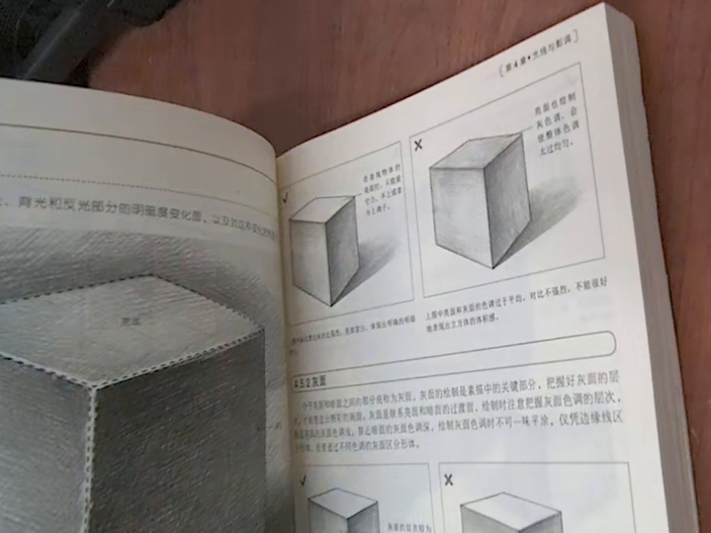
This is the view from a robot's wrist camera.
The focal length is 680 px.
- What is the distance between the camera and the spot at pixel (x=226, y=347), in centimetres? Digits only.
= 26.6
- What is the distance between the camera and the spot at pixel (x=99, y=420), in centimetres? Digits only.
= 22.8
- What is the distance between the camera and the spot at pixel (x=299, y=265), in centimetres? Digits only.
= 31.4
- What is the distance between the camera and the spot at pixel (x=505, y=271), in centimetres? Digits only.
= 22.7
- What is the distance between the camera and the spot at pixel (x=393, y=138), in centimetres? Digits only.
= 27.0
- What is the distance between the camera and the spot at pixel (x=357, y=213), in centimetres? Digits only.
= 28.5
